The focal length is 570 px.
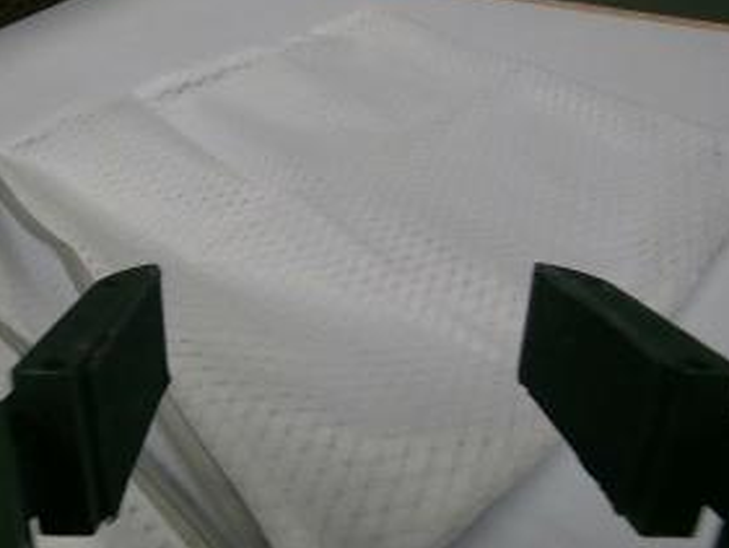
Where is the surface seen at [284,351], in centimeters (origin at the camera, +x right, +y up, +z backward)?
(-2.8, -2.6, -19.0)

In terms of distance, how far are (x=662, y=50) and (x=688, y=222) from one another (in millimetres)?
181

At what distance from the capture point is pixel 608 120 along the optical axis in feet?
1.011

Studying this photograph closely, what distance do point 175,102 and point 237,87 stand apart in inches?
1.50

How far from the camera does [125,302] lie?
0.084 meters

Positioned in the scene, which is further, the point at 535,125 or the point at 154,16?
the point at 154,16

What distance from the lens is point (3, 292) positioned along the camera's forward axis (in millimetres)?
203

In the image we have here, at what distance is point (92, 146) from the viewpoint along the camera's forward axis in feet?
0.907

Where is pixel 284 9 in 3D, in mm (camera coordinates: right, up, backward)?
(-61, 198, -419)

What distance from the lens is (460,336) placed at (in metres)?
0.202

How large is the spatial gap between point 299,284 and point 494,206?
96 millimetres

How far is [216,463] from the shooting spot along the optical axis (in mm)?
155

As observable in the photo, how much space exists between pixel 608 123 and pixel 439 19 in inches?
6.48

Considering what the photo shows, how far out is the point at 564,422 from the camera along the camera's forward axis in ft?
0.305

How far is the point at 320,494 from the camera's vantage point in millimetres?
153

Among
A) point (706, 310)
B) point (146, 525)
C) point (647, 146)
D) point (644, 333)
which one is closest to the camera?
point (644, 333)

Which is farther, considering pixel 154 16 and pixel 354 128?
pixel 154 16
